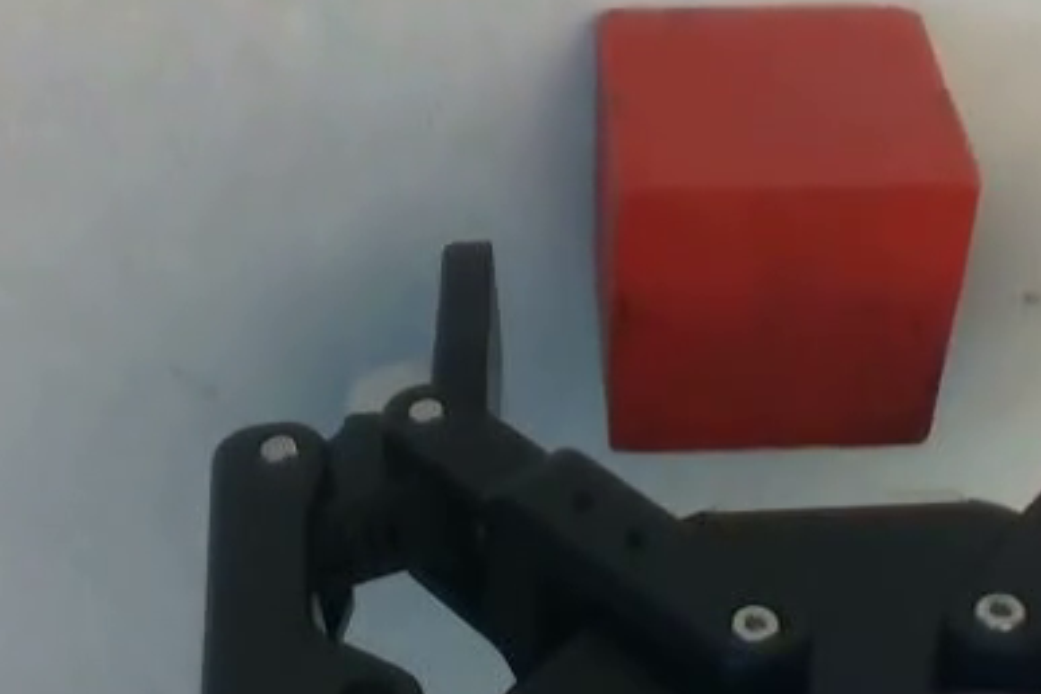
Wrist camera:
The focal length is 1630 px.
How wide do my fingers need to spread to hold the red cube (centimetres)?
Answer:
5.0 centimetres
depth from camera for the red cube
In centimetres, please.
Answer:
22.0 centimetres
